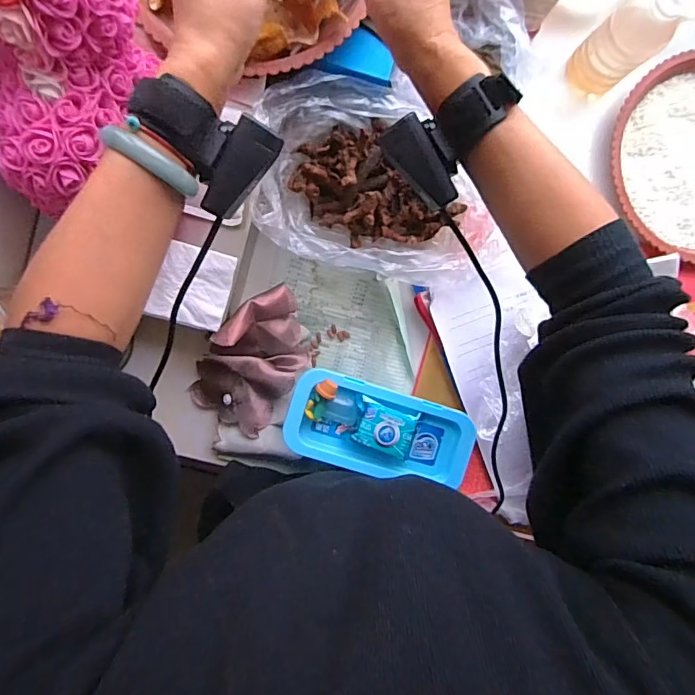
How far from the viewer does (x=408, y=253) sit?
0.51m

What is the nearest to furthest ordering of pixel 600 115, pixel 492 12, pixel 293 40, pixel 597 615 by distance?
pixel 597 615, pixel 293 40, pixel 492 12, pixel 600 115

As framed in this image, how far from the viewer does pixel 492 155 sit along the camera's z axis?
0.32m

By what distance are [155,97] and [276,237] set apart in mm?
199

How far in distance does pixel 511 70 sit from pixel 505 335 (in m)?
0.29

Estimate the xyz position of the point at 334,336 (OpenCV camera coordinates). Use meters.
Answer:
(-0.016, -0.014, 0.562)

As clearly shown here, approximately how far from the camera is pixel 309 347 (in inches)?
22.03

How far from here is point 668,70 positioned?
55.0 centimetres

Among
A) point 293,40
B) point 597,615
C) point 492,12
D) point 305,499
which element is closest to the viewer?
point 597,615

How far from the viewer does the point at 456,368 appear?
1.815 ft

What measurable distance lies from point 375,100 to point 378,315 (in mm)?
229

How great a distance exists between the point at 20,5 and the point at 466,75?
0.28m

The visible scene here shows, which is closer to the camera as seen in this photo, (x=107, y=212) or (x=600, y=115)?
(x=107, y=212)

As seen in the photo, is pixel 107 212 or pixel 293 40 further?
pixel 293 40

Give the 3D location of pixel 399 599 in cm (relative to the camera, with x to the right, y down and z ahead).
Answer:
(2.6, 12.5, 23.3)

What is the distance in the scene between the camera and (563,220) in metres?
0.30

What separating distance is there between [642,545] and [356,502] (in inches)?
5.78

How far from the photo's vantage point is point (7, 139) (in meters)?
0.34

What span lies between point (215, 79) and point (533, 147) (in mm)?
207

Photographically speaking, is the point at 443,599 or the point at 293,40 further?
the point at 293,40

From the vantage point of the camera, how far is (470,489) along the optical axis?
57.8 cm

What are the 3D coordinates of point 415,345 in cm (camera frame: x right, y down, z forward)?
(8.2, -0.3, 56.8)

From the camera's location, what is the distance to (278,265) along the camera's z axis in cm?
55.5
